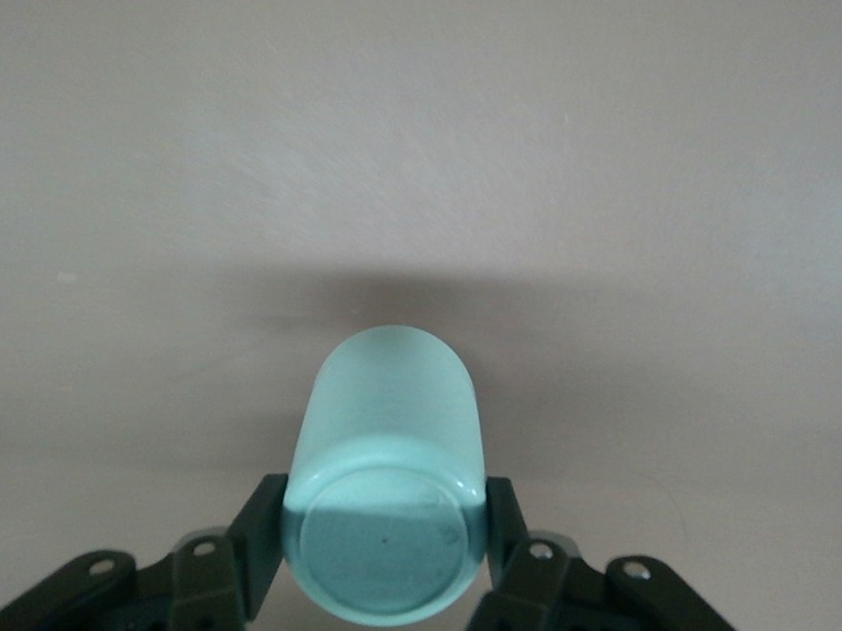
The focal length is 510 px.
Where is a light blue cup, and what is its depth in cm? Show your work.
Location: (384, 500)
Endpoints: (290, 475), (484, 475)
Size in pixels = 484 - 290 = 194 px
Actual size ≈ 5.3 cm
Depth = focal length * actual size / size in pixels = 510 * 5.3 / 194 = 13.9 cm
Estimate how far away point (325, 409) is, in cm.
16.0
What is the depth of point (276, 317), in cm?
25.1
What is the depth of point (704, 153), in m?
0.25
